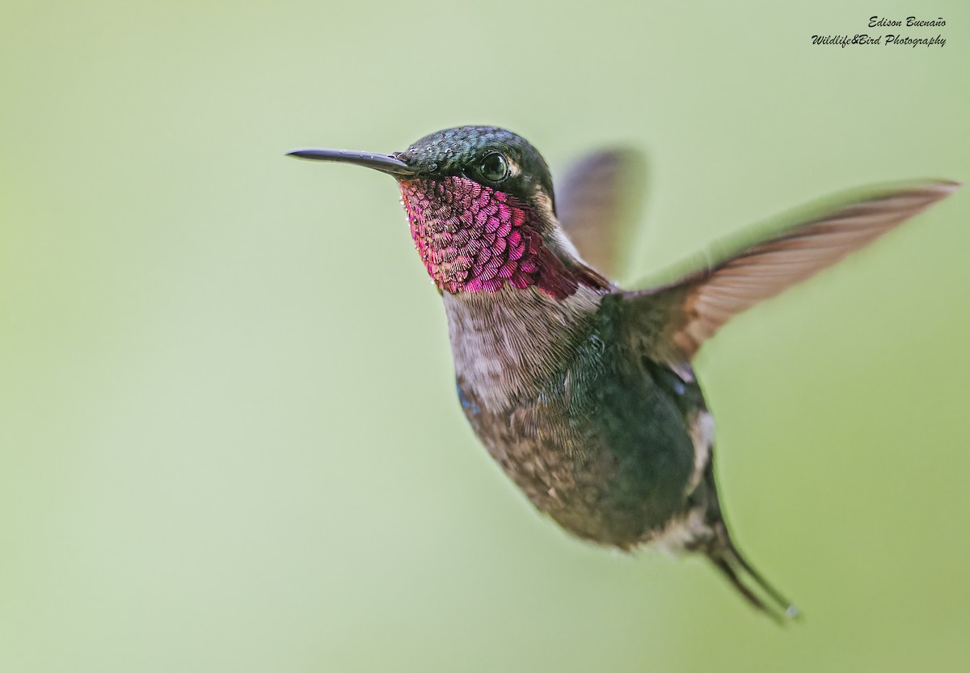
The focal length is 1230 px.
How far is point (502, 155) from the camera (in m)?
0.111
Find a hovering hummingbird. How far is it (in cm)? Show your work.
Pixel: (595, 335)
Opposite edges: (420, 141), (794, 611)
Size in the image = sqrt((794 - 420)**2 + (611 - 141)**2) = 601 px
Physical size ~ 5.9 cm
Depth = focal length * physical size / size in the image = 1230 * 5.9 / 601 = 12.1 cm
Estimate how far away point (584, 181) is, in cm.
15.4
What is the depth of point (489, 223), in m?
0.111
